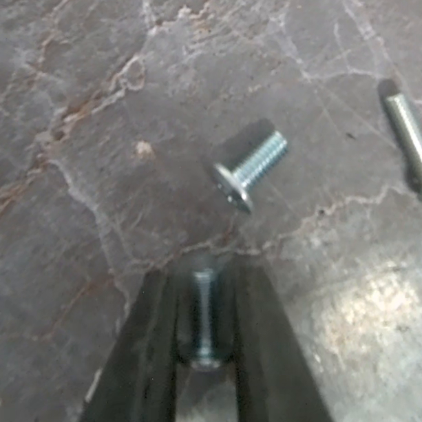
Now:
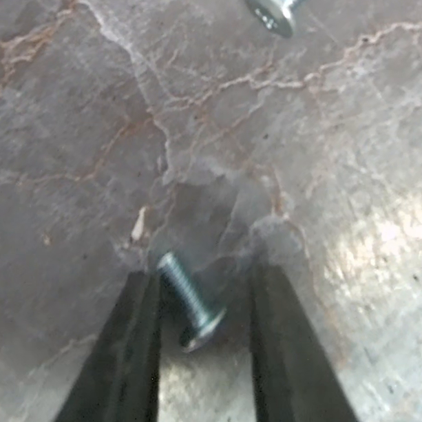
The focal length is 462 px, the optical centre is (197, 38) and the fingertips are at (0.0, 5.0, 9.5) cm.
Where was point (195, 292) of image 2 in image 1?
out of view
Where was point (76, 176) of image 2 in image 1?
[33, 336]
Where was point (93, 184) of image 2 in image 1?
[50, 345]
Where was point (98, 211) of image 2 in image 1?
[53, 373]
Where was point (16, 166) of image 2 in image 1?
out of view
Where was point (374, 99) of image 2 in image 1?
[329, 269]
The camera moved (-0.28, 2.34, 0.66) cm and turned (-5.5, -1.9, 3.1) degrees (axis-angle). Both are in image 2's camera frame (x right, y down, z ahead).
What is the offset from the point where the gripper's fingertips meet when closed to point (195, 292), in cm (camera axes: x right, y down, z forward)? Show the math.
Match in image 1: out of view, so can't triangulate
Estimated depth ≈ 9.7 cm
Right of the camera ≈ 0.0 cm
Down from the camera ≈ 5.0 cm
From the fingertips = (right, down, depth) - fingertips = (0.0, 5.0, 9.7) - (0.0, 5.0, 9.5) = (0.0, 0.0, 0.2) cm
Between the fingers? yes
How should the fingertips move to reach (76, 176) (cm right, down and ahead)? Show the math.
Match in image 1: (33, 336)
Lens distortion: small, but non-square pixels can throw off triangulation
Estimated depth ≈ 9.5 cm
Right of the camera = (x - centre x) * depth / focal length = (76 - 197) * 9.5 / 462 = -2.5 cm
Down from the camera = (y - centre y) * depth / focal length = (176 - 38) * 9.5 / 462 = 2.8 cm
From the fingertips = (right, down, depth) - fingertips = (-2.5, 2.8, 9.5) - (0.0, 5.0, 9.5) = (-2.5, -2.2, 0.0) cm
Between the fingers? no
